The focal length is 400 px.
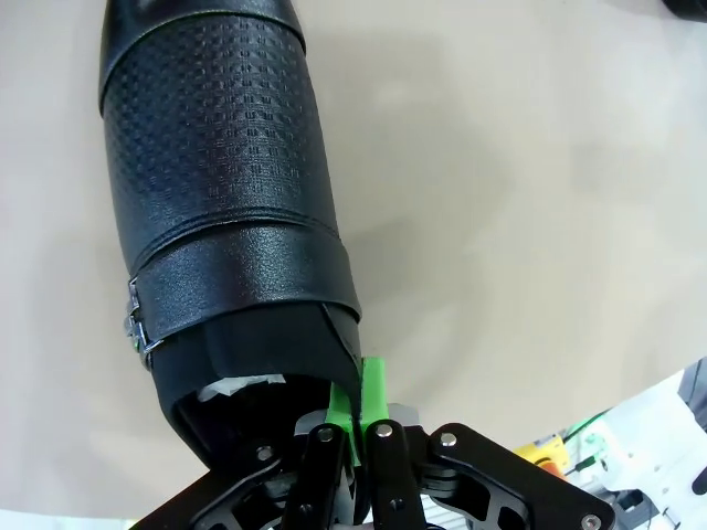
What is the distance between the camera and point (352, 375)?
0.114 m

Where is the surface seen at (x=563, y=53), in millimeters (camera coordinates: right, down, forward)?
(105, -110, 163)

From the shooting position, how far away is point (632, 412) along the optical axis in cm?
41.4

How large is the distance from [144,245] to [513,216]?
170mm

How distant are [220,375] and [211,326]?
13 mm

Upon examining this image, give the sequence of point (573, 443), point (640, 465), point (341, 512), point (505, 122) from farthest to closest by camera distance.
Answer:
point (573, 443)
point (640, 465)
point (505, 122)
point (341, 512)

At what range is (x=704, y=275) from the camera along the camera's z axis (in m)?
0.238

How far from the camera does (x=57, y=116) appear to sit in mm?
143

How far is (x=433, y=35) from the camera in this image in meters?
0.155

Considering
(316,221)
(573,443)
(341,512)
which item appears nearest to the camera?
(341,512)

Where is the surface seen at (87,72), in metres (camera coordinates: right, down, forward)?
(-0.123, -0.092, 0.138)

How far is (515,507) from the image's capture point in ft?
0.251

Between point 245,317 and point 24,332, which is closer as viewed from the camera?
point 245,317

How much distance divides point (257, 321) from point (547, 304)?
0.186 meters

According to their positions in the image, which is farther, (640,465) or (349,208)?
(640,465)

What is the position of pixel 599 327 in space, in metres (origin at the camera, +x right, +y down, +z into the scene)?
(0.165, 0.038, 0.237)

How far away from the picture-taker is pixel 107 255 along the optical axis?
0.175 meters

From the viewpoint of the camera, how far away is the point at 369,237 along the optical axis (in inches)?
7.50

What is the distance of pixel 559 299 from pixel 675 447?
1.140 feet

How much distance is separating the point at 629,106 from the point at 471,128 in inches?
4.14

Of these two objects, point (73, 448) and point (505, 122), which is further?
point (73, 448)

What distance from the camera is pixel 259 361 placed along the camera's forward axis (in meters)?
0.097

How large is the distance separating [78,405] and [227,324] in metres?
0.201
